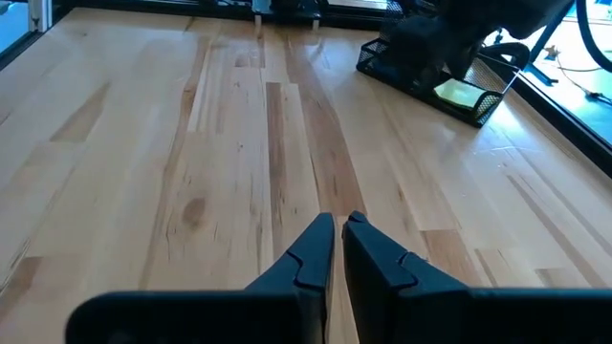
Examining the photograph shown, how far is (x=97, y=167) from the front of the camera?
28.4cm

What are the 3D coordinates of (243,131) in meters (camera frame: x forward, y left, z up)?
(0.347, 0.077, 0.047)

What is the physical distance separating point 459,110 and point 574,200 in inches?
6.58

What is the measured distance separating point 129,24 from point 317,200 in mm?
454

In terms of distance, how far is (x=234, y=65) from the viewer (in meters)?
0.449

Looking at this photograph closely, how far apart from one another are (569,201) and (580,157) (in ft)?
0.347

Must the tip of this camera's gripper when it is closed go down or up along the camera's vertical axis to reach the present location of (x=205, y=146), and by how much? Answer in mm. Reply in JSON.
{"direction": "up", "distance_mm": 46}

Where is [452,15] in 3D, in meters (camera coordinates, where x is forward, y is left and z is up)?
(0.359, -0.162, 0.183)

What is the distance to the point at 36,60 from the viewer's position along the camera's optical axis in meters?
0.393

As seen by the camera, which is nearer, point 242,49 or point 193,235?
point 193,235

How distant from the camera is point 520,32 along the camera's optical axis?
33.5cm

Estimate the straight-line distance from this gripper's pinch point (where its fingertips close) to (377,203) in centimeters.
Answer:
19.7

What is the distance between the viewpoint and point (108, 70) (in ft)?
1.307

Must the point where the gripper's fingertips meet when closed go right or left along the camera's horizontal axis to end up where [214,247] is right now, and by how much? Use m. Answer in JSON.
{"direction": "left", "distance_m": 0.087}

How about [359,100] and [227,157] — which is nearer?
[227,157]

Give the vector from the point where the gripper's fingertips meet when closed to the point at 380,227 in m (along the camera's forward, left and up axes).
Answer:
(0.169, -0.049, -0.030)

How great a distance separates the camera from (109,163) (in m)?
0.289

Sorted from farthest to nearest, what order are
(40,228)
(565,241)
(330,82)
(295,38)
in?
(295,38) > (330,82) > (565,241) > (40,228)

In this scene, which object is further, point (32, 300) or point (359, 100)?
point (359, 100)

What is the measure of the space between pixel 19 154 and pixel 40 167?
29 millimetres

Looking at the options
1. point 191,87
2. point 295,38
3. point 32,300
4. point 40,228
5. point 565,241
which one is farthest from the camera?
point 295,38

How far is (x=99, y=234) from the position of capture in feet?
0.781

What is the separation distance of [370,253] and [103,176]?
0.942 ft

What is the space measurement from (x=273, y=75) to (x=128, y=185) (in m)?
0.251

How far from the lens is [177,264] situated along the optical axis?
0.230m

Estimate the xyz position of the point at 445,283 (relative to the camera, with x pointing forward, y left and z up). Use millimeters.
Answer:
(61, -26, -22)

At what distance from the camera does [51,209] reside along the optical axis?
0.247 m
